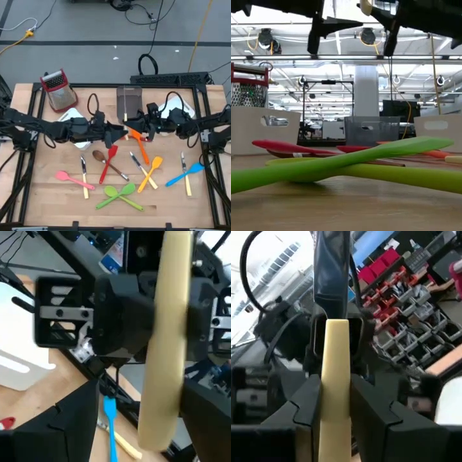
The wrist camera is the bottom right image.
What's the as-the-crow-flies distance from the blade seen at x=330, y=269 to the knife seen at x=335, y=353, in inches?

approx. 2.1 in

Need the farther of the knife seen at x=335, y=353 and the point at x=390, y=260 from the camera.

the point at x=390, y=260

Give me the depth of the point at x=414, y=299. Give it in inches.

approx. 83.5 in

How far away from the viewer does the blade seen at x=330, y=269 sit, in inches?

approx. 4.8 in

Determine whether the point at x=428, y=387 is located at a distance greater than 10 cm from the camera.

yes

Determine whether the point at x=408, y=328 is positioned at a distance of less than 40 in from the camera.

no

